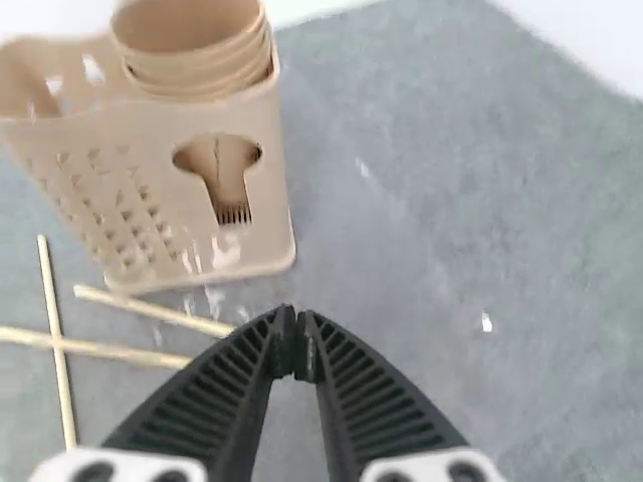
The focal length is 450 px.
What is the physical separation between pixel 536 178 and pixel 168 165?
311mm

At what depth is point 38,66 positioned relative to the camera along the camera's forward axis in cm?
25.5

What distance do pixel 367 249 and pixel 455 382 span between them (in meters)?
0.119

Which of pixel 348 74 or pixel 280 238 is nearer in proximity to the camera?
pixel 280 238

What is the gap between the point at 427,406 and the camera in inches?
3.58

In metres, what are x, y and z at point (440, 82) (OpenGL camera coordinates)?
(0.117, 0.170, -0.487)

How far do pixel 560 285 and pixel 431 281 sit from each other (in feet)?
0.308

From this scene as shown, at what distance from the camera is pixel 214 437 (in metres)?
0.084

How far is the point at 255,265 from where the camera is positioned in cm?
34.2

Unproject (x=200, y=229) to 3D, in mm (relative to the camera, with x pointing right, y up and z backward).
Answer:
(-85, 8, -296)

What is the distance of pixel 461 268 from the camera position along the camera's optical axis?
1.142 feet

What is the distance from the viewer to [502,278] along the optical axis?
342mm

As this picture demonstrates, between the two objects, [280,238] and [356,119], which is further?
[356,119]

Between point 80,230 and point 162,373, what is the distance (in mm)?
107

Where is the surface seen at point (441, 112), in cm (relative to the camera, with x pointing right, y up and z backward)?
(11.1, 13.0, -45.7)

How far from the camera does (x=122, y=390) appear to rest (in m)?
0.299

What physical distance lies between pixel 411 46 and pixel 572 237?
29.6cm

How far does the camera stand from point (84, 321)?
12.95 inches

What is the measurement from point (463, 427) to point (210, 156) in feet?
0.726

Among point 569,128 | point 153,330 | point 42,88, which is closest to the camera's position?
point 42,88

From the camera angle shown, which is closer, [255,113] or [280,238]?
[255,113]

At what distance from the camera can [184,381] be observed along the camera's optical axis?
9.5cm

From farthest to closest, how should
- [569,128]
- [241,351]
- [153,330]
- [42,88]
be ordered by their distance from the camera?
[569,128] > [153,330] > [42,88] > [241,351]
